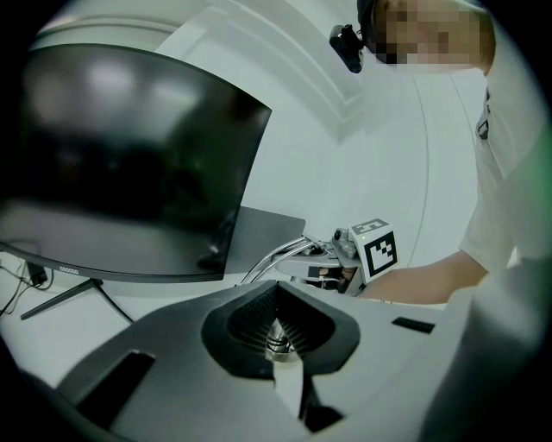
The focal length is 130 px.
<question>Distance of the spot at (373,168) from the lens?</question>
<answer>Roughly 61 cm</answer>
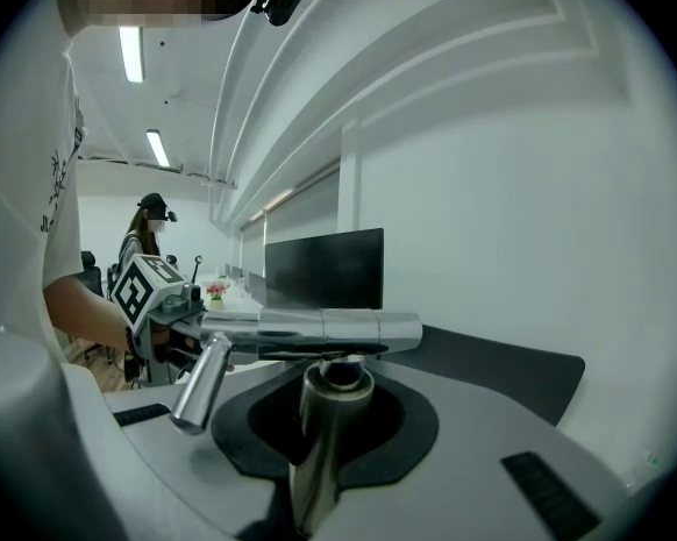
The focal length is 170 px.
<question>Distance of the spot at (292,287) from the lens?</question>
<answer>Roughly 57 cm</answer>
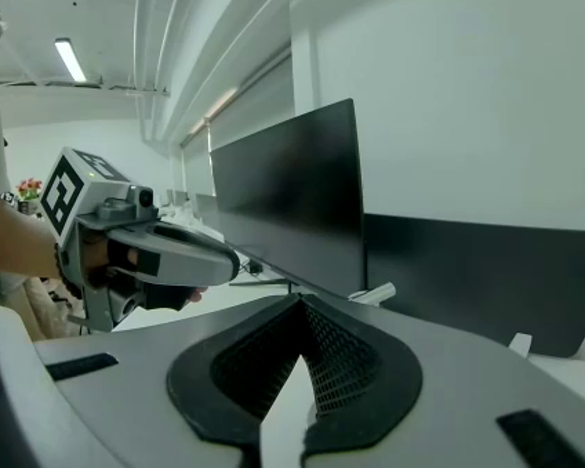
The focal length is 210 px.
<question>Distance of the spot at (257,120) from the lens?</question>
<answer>Roughly 120 cm</answer>
